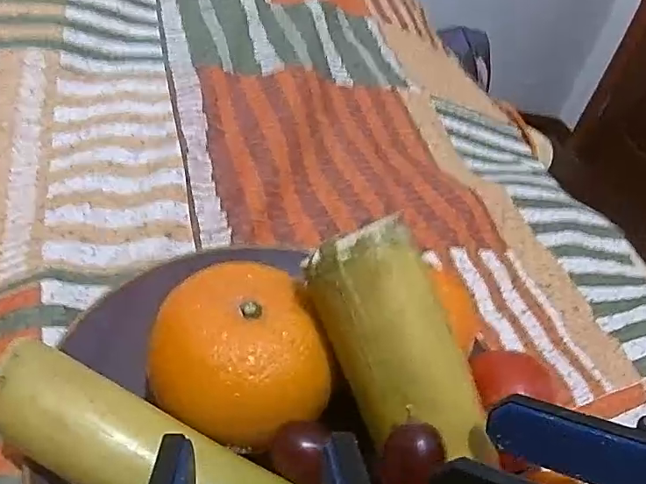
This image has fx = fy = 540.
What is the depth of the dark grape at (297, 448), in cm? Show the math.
Actual span: about 1.9 cm
Edges: (292, 482), (303, 421)
Span in pixels = sqrt((303 - 292)^2 + (482 - 421)^2) = 62 px
Depth = focal length * actual span / span in pixels = 540 * 1.9 / 62 = 16.5 cm
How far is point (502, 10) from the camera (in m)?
1.441
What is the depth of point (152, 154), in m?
0.291
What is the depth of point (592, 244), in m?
0.342
